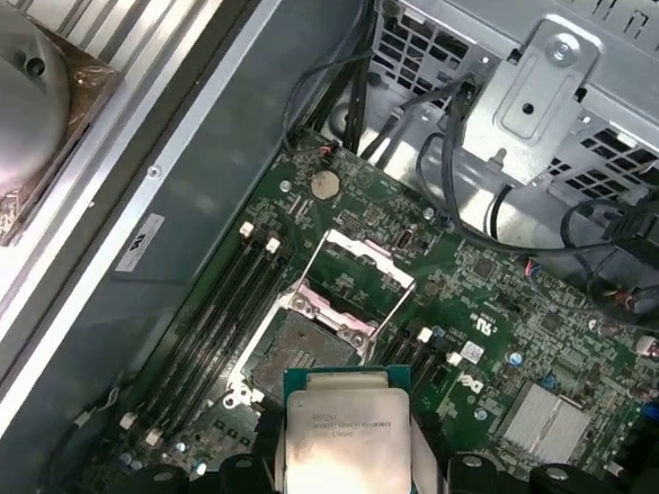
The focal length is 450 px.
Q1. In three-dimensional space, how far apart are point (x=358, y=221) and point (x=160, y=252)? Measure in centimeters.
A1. 13.7

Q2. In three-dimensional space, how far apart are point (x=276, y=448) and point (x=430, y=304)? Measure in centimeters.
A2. 20.1

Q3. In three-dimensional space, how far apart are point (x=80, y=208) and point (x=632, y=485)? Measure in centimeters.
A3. 43.1

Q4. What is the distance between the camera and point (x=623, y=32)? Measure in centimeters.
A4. 23.6

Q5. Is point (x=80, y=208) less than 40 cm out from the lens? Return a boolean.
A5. true

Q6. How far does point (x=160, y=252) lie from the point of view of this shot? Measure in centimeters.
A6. 22.5

